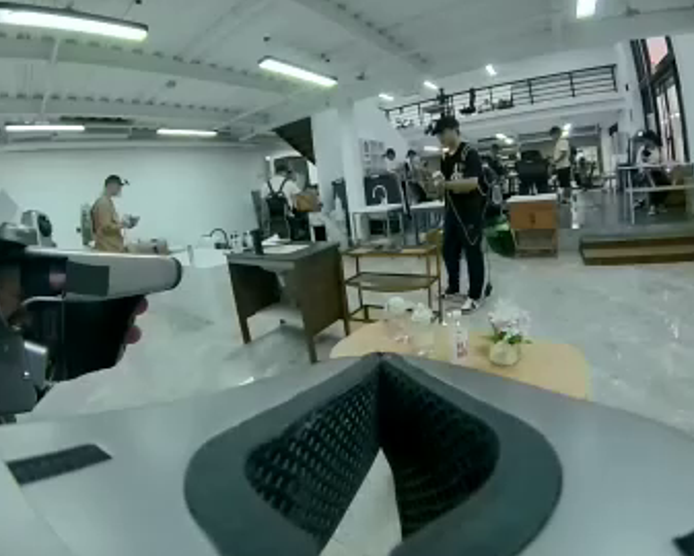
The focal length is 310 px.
[INFO] pixel (x=517, y=25) vs the table at (x=546, y=367) farther: pixel (x=517, y=25)
